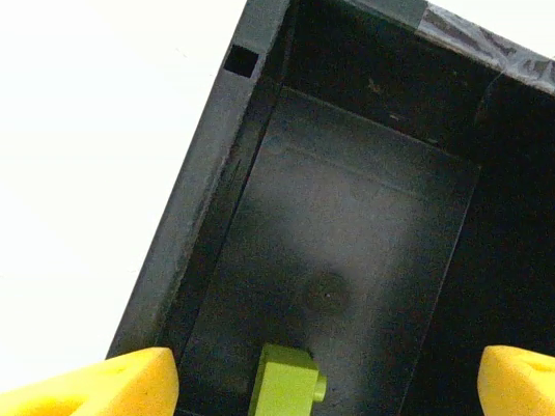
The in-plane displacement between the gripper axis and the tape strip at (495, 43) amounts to 5 cm to the right and 7 cm up.
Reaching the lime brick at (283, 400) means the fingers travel 1 cm to the left, 5 cm down and 3 cm forward.
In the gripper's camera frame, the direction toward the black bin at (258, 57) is up.
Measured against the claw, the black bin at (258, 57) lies left.
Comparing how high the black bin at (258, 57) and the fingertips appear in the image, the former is higher.
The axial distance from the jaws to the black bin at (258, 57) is 4 cm.
